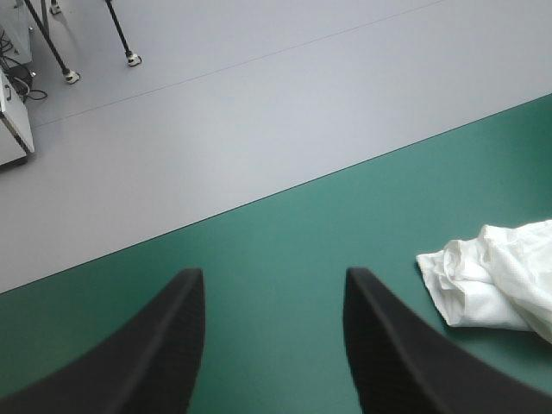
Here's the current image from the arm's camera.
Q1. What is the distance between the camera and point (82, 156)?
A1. Approximately 2.1 metres.

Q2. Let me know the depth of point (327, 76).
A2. It's about 2.2 metres away.

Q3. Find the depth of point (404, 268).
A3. About 0.6 metres.

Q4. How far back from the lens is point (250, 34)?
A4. I'd estimate 2.6 metres.

